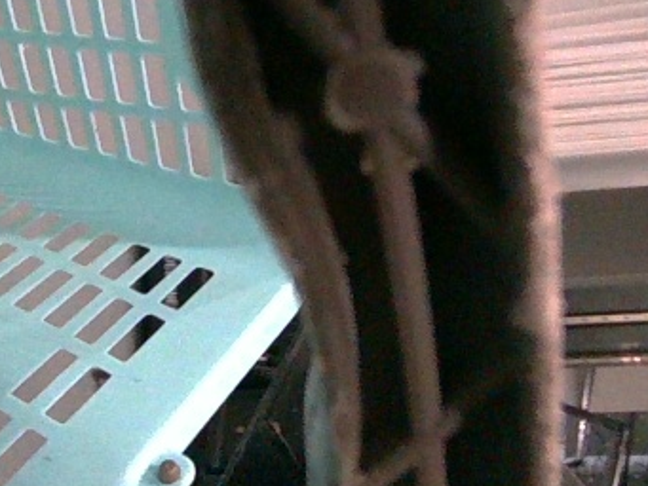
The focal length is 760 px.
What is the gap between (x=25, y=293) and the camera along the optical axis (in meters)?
0.28

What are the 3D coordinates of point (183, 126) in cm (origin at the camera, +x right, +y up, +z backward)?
(-5.6, 4.7, -29.9)

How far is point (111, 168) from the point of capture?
0.32 m

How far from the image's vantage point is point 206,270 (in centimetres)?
27.2

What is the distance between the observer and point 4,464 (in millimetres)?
219

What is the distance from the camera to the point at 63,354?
25.0 centimetres

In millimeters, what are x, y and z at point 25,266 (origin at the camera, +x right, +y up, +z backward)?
(-114, -9, -286)

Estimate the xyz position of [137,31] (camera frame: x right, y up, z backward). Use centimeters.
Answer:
(-7.2, 8.2, -28.5)

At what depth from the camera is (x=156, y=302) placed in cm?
26.3

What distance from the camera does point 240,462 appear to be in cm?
7.9

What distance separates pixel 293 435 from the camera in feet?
0.27

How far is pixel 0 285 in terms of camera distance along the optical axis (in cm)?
27.9
